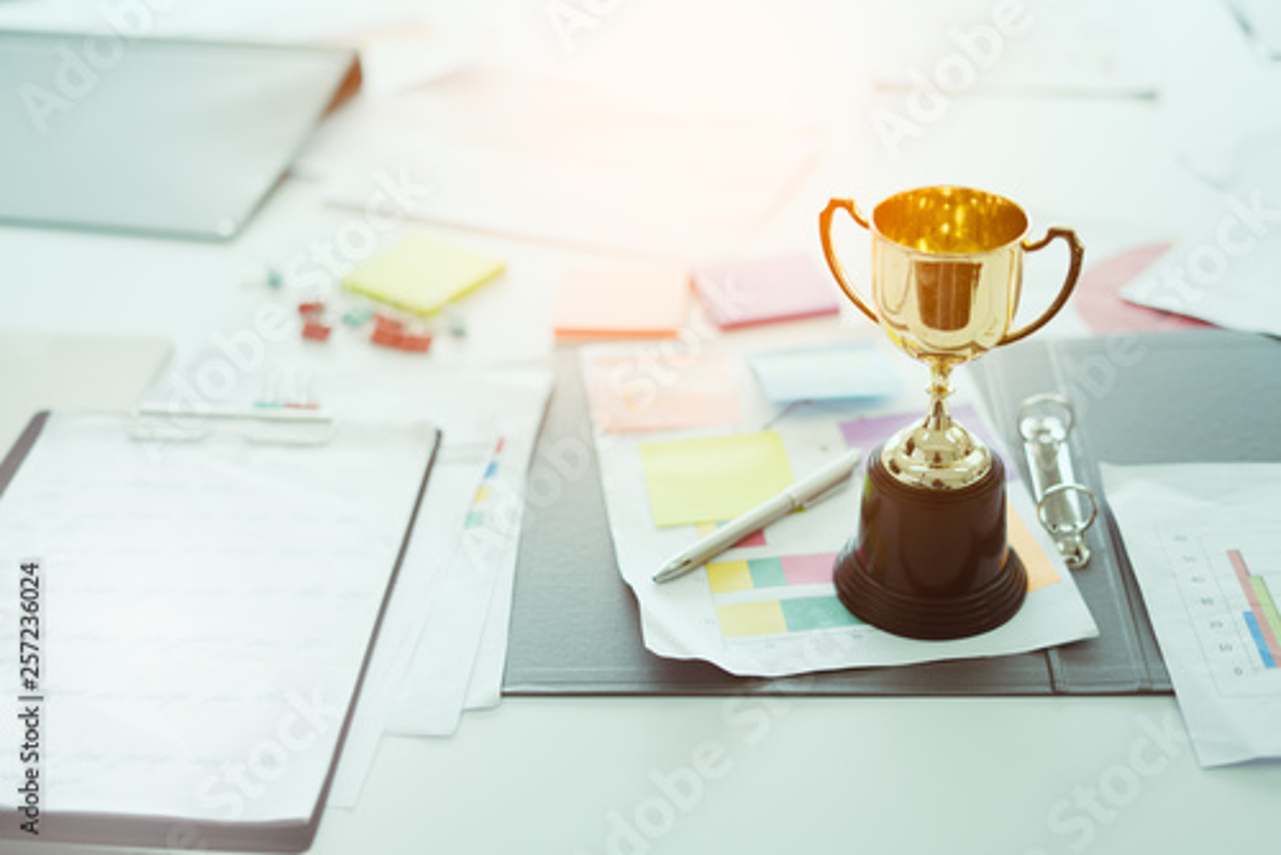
[INFO] the metal clip on clipboard at (231, 423) camera distance: 1035 millimeters
[INFO] less depth (the pink sticky note at (764, 290) vs the golden trophy): The golden trophy
[INFO] depth reading for the yellow sticky note at (421, 275): 1165 millimeters
